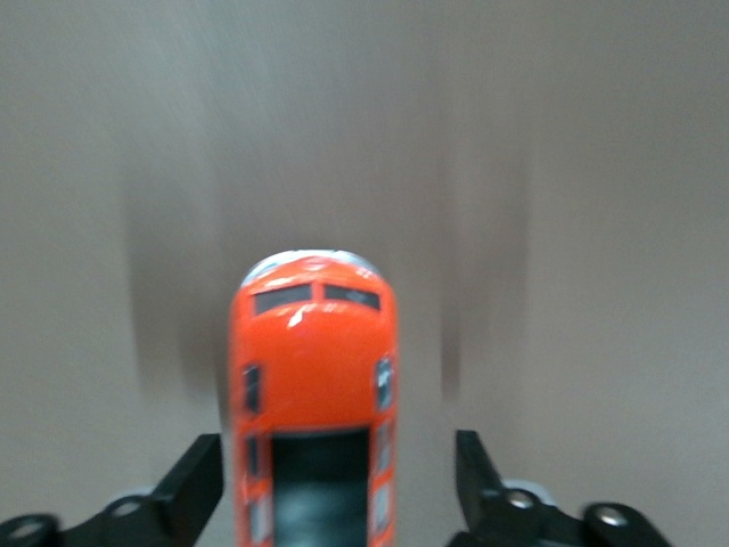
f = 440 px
what depth is the bus at [313, 386] at
Answer in millimeters.
126 millimeters
Relative to the camera, is the spot at pixel [540, 26] nearer than the spot at pixel [277, 334]?
nope
So how far away from us is the spot at pixel [250, 214] in this picture in millimeters?
157 millimeters
Depth of the spot at pixel [367, 70] from the viewer in millimeters?
158 millimeters
what is distance of the spot at pixel [85, 251] to the camera
Answer in millimeters.
150 millimeters
What's the range from the camera to the spot at pixel [131, 58] in millimeters?
145 millimeters
How far does the spot at pixel [311, 166] lie from the point of view of this shot in millimeters?
158 millimeters
